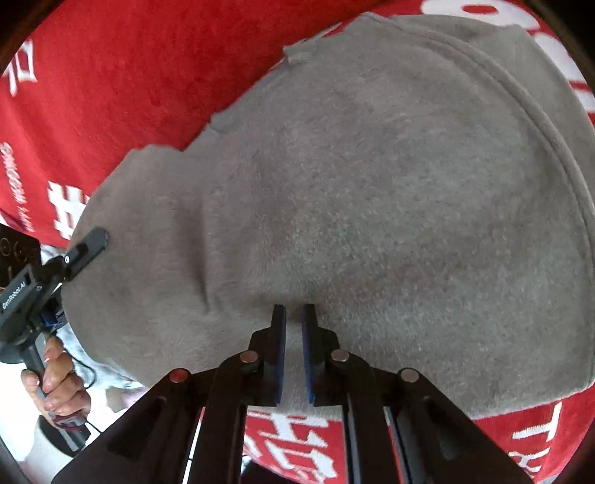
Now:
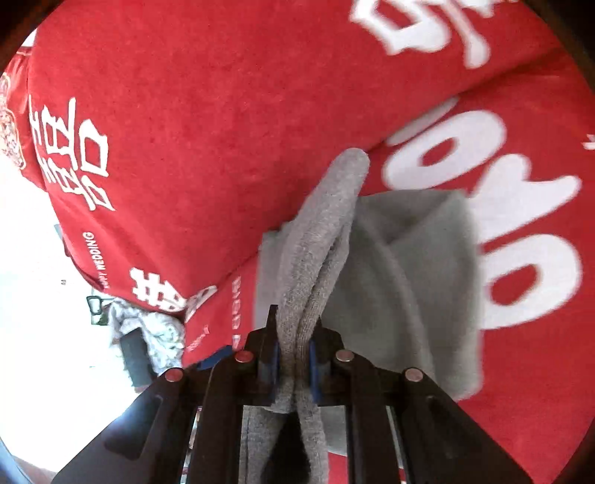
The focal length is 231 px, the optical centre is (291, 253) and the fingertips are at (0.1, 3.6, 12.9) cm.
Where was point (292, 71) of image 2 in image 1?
out of view
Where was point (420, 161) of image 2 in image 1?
[463, 8]
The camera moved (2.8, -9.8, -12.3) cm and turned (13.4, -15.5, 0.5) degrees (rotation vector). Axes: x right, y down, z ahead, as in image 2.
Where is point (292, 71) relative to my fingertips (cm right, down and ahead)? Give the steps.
Match in image 1: out of view, so can't triangulate
Depth ≈ 12.7 cm
Right of the camera ≈ 0.1 cm
Down from the camera ≈ -13.0 cm
From the fingertips = (right, down, depth) - fingertips = (0.1, -13.0, 12.7) - (0.1, 3.6, 12.9) = (0.0, -16.6, -0.2) cm
Between the fingers? no
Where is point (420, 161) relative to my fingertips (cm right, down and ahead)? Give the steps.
Match in image 1: (463, 8)
Lens distortion: too large to triangulate
Depth ≈ 18.3 cm
Right of the camera ≈ 12.4 cm
Down from the camera ≈ -8.9 cm
From the fingertips = (right, down, depth) - fingertips = (12.4, -8.9, 18.3) - (0.1, 3.6, 12.9) = (12.3, -12.5, 5.4) cm
Between the fingers? no
